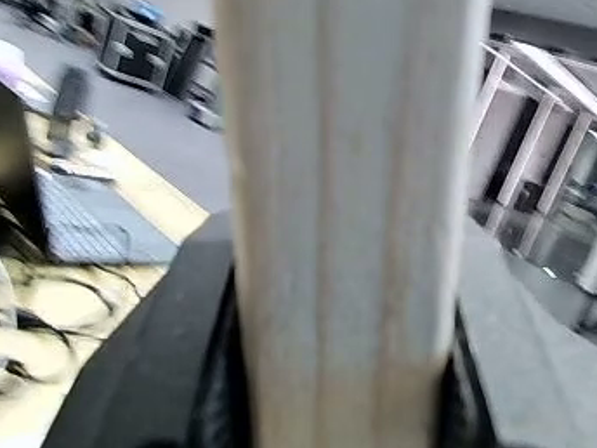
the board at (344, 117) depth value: 0.051 m
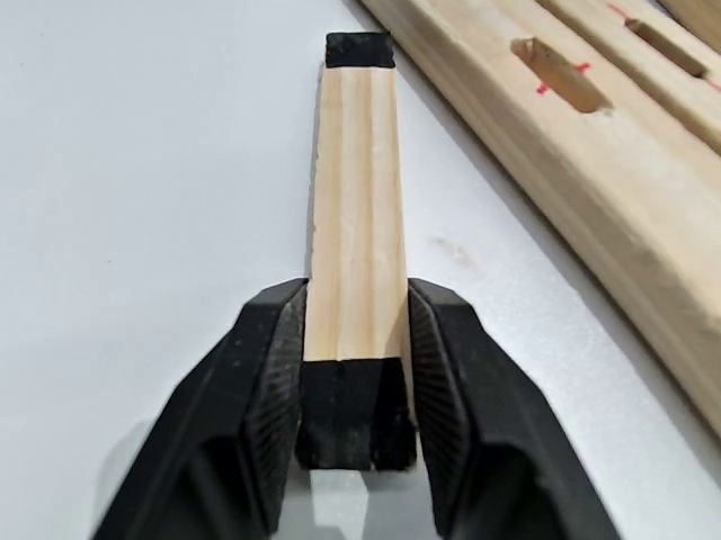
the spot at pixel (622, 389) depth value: 0.098 m
